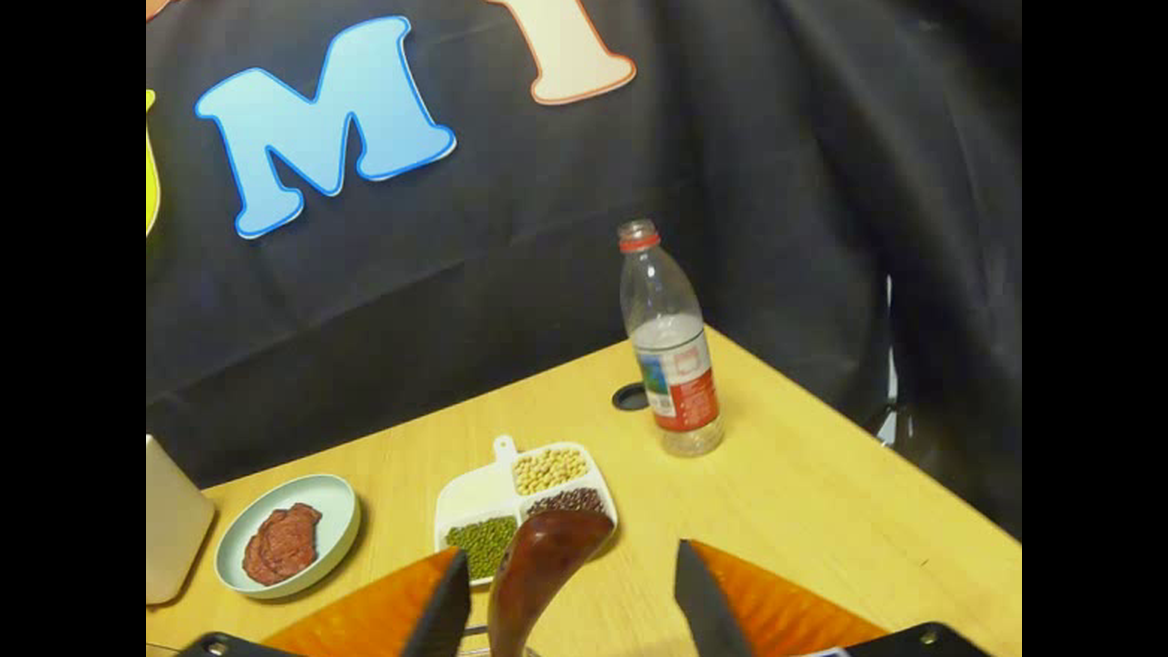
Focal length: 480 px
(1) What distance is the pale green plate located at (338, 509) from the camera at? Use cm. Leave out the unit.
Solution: 45.5
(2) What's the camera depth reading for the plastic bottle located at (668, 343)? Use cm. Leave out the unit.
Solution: 35.2
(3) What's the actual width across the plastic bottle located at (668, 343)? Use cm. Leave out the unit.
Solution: 5.7
